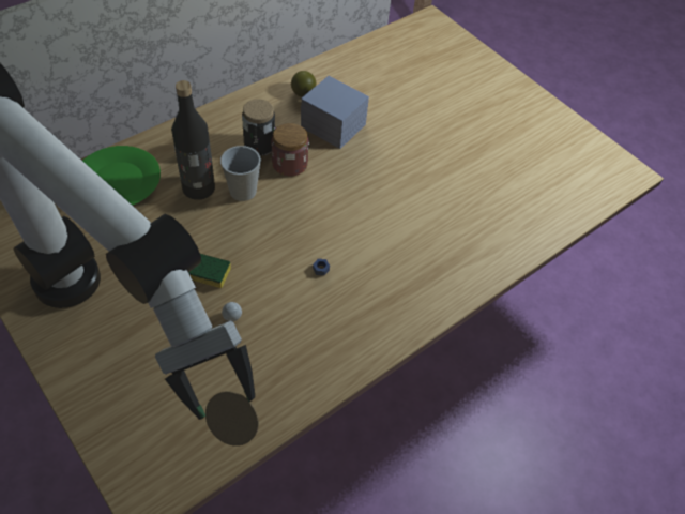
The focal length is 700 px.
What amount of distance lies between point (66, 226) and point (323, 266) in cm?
52.4

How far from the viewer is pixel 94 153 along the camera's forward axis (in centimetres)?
165.1

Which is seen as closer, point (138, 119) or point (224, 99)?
point (224, 99)

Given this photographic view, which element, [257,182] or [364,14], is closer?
[257,182]

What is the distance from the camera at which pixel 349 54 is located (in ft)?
6.406

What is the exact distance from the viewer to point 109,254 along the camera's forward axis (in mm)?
1088

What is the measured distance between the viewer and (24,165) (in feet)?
3.546

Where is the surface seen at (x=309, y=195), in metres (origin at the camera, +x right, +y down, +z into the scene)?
(-0.076, -0.144, 1.636)

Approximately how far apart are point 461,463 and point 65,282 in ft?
3.980

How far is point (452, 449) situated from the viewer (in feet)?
6.677

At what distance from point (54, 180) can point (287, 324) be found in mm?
544

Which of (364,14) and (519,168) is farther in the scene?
(364,14)

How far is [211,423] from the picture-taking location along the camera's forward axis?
116.3 centimetres

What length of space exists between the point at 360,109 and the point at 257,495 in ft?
3.511

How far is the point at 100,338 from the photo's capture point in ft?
4.532

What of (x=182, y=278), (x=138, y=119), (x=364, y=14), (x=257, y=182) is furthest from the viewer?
(x=364, y=14)

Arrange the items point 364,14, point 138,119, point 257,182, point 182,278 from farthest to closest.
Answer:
point 364,14 > point 138,119 > point 257,182 > point 182,278

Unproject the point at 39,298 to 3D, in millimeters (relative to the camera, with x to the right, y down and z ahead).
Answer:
(-610, 83, 1409)

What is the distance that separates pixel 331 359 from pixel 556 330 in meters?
1.163

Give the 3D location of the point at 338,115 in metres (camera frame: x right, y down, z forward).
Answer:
(-0.009, -0.337, 1.666)

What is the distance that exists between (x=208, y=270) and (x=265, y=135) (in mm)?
376

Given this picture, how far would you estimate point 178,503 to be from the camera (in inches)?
47.39

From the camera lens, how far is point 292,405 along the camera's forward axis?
1.324 metres
